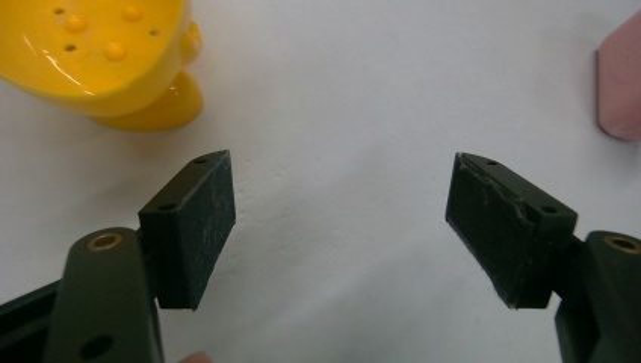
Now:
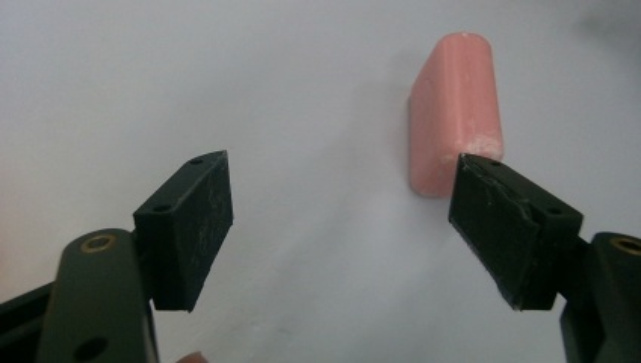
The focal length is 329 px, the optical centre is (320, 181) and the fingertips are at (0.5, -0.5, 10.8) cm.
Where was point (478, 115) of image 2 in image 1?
out of view
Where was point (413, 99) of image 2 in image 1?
[602, 52]
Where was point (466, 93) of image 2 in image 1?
out of view
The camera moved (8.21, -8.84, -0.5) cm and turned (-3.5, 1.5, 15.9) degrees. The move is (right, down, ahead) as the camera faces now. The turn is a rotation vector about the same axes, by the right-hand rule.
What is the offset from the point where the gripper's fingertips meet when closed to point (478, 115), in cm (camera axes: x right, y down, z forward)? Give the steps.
Same point in image 1: out of view, so can't triangulate
Estimated depth ≈ 15.1 cm
Right of the camera = (x − centre x) × depth ÷ focal length = (478 − 320) × 15.1 ÷ 329 = 7.3 cm
Down from the camera = (y − centre y) × depth ÷ focal length = (115 − 181) × 15.1 ÷ 329 = -3.0 cm
From the fingertips = (right, down, depth) − fingertips = (7.3, -3.0, 15.1) − (0.5, -0.5, 10.8) = (6.8, -2.5, 4.3) cm
Would the fingertips close on that exact spot? no
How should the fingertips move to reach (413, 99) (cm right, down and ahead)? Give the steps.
Same point in image 1: (602, 52)
Lens distortion: small
With the camera's turn undone = (602, 52) rotated by (3.5, -1.5, -15.9) degrees = (547, -42)
Shift in y = -42 − 99 = -141 px
Pixels from centre = -42 − 181 = -223 px
Depth = (focal length × move down − pixels from centre × move ahead) ÷ shift = (329 × (-8.84) − (-223) × (-0.5)) ÷ (-141) = (-2908.36 − 111.5) ÷ (-141) = -3019.86 ÷ (-141) = 21.4 cm
Right of the camera = (x − centre x) × depth ÷ focal length = (413 − 320) × 21.4 ÷ 329 = 6.0 cm
Down from the camera = (y − centre y) × depth ÷ focal length = (99 − 181) × 21.4 ÷ 329 = -5.3 cm
From the fingertips = (right, down, depth) − fingertips = (6.0, -5.3, 21.4) − (0.5, -0.5, 10.8) = (5.5, -4.8, 10.6) cm
Would the fingertips close on that exact spot? no
